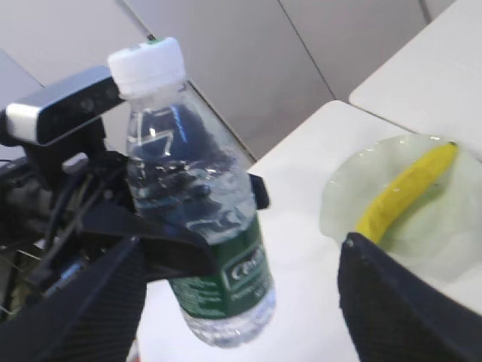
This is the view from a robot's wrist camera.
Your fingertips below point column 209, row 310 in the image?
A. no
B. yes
A
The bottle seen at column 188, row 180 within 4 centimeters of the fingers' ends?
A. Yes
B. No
B
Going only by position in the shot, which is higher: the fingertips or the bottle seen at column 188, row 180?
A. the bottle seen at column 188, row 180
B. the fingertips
A
